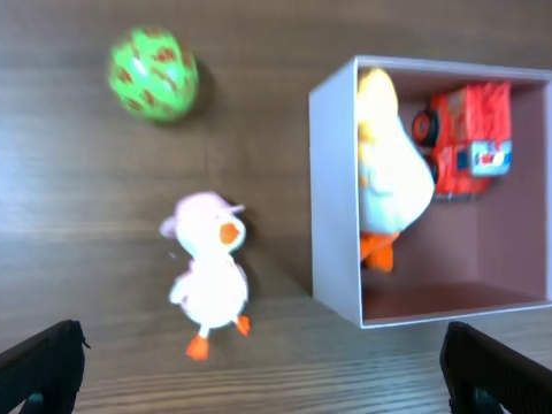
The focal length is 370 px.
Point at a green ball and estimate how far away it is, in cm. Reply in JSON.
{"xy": [152, 78], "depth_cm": 25.6}
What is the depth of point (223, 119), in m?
0.33
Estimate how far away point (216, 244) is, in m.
0.28
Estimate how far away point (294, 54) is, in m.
0.35
